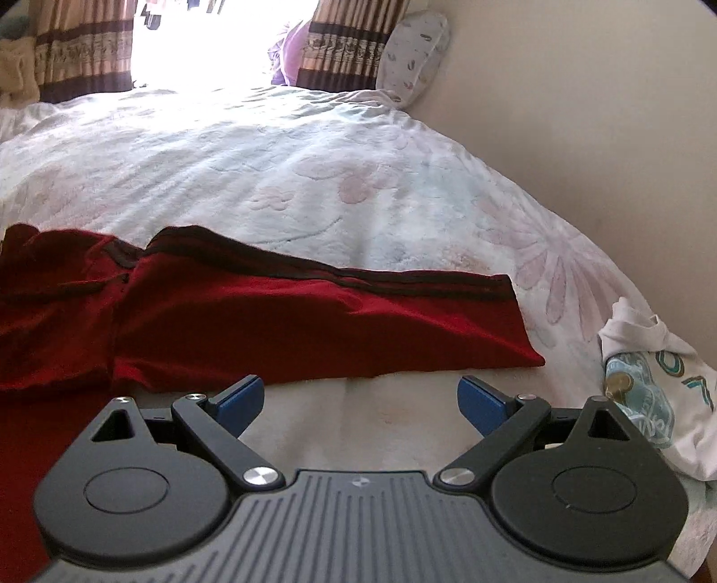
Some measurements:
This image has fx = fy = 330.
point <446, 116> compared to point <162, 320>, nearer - point <162, 320>
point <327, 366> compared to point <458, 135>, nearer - point <327, 366>
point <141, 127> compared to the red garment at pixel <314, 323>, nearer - the red garment at pixel <314, 323>
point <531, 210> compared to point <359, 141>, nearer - point <531, 210>
